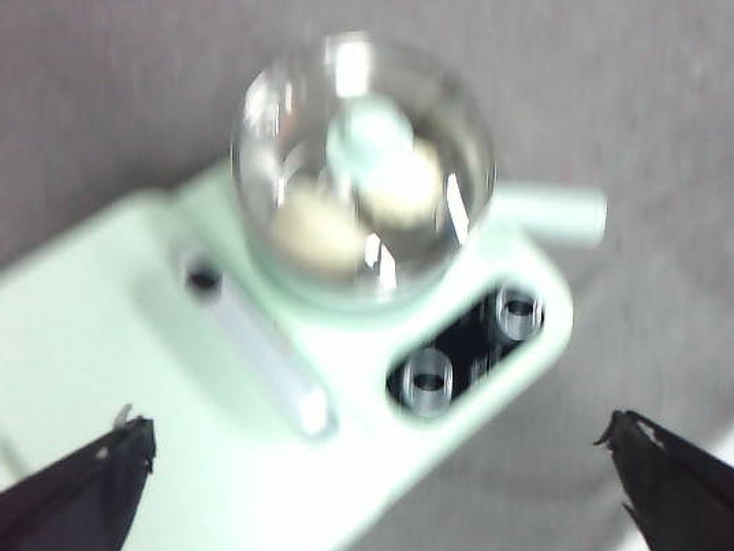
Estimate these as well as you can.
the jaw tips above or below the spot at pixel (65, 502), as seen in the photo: above
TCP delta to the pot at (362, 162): 1.3 cm left, 1.7 cm up, 22.7 cm forward
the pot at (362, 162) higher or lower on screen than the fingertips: higher
